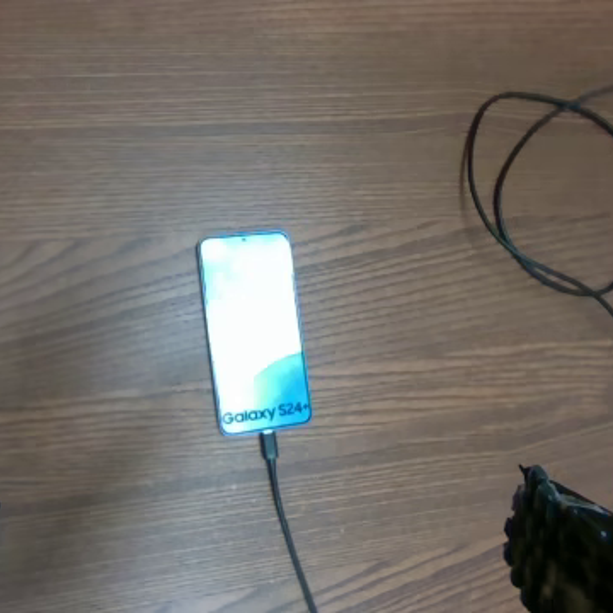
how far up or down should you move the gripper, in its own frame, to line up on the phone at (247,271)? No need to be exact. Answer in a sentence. The TCP, moving up or down in gripper coordinates to center on the phone at (247,271), needs to go 10 centimetres down.
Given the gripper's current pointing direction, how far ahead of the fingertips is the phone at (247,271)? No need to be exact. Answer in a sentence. In the pointing direction, the distance still to close between the jaws and the phone is 34 centimetres.
